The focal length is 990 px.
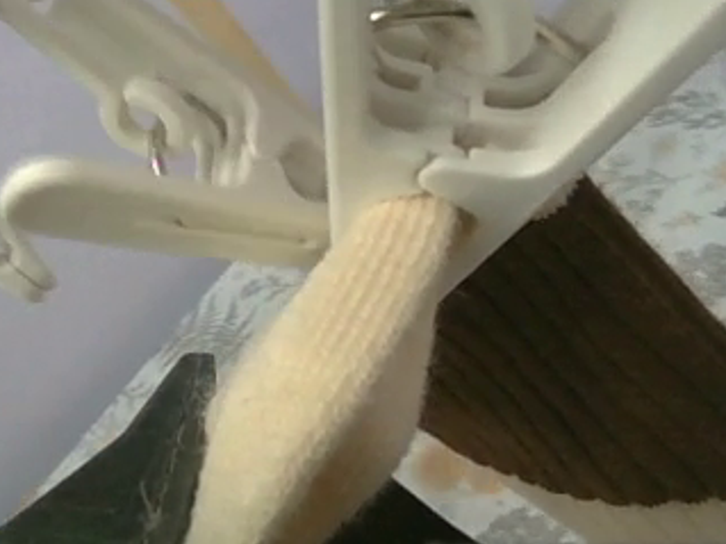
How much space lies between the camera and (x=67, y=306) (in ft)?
2.96

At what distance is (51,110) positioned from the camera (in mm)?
857

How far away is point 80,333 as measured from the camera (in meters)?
0.91

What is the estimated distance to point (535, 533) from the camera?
557 millimetres

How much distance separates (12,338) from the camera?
2.883ft

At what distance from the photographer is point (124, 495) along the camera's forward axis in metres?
0.09

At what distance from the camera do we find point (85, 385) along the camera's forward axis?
0.93m

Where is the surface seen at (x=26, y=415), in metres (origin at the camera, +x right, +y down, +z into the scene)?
(-0.319, 0.136, 0.900)

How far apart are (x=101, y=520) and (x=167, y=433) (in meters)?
0.02

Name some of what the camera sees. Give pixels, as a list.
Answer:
- clip (545, 80)

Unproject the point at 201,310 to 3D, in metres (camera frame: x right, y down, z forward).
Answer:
(-0.154, 0.036, 0.917)

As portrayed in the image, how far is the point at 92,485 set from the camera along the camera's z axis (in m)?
0.09
